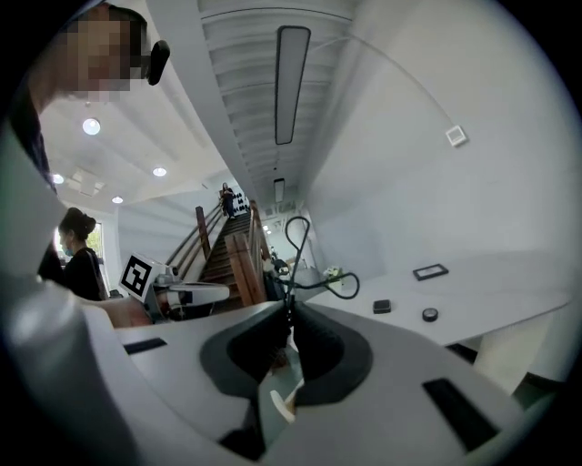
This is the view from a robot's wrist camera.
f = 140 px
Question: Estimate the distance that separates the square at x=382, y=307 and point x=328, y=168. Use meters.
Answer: about 1.815 meters

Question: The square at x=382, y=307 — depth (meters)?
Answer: about 0.418 meters

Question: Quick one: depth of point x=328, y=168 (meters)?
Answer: about 1.797 meters

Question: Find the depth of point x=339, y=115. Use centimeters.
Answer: about 115.2 centimeters

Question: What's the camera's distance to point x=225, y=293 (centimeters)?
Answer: about 20.8 centimeters

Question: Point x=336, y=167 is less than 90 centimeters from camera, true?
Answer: no

